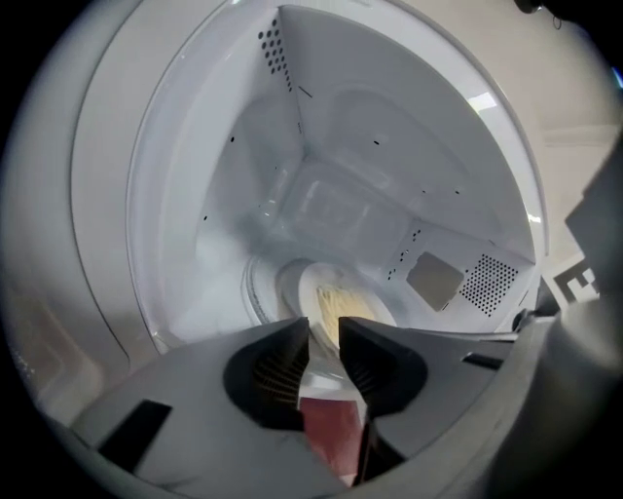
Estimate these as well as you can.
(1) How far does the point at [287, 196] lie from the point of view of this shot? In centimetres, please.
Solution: 27.0 centimetres.
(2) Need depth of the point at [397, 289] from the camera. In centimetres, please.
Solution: 27.2 centimetres.
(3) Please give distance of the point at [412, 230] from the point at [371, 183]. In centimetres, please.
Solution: 14.5 centimetres.
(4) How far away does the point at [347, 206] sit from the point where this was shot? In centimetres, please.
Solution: 28.7 centimetres.
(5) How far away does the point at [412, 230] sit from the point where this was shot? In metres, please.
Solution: 0.296 metres.
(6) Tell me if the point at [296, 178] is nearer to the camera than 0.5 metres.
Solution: Yes.
